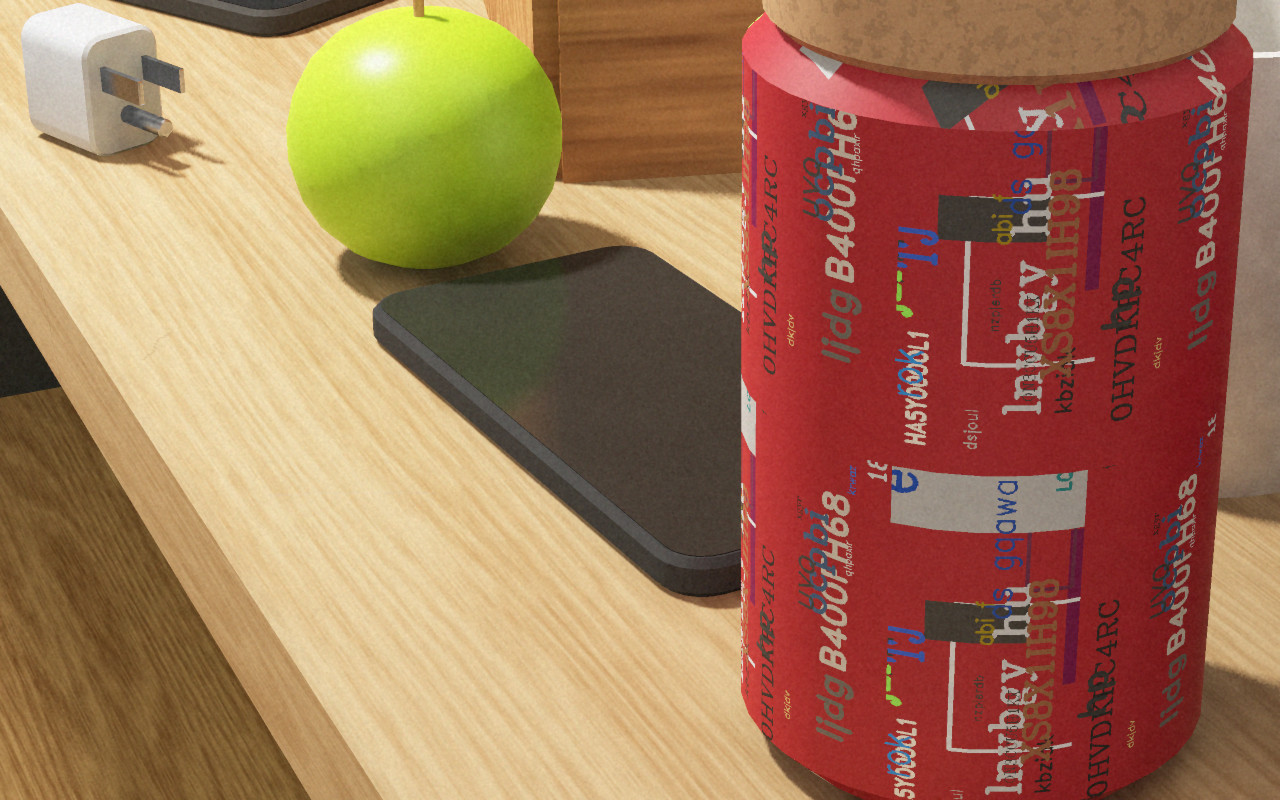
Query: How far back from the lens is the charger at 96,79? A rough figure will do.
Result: 724 millimetres.
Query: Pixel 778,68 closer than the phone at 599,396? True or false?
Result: True.
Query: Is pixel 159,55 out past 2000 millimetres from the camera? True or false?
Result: False.
